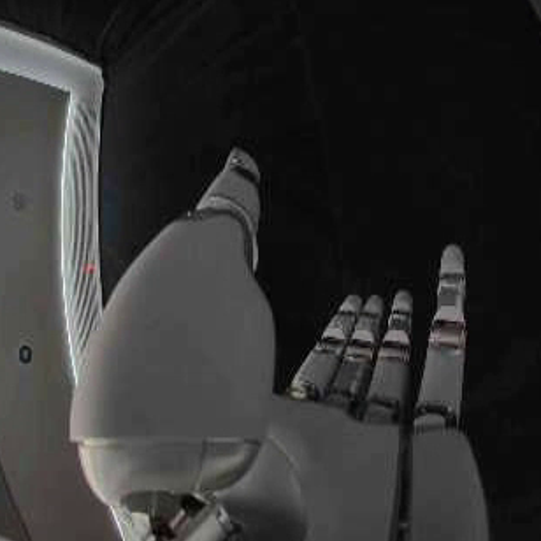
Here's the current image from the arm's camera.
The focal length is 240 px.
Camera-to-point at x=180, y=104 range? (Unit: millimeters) The depth is 808mm.
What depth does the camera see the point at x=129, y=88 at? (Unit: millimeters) The camera is 958mm from the point at x=129, y=88.
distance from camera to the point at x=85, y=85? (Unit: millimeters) Roughly 930mm.
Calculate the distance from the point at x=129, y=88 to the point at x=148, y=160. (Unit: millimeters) My estimate is 429mm.
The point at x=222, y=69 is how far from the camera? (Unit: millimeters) About 720mm.
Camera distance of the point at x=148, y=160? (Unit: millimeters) Roughly 895mm from the viewpoint.
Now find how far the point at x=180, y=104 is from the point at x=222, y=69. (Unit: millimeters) About 210mm, straight-line.
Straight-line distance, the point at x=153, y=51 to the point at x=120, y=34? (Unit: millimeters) It's about 372mm.
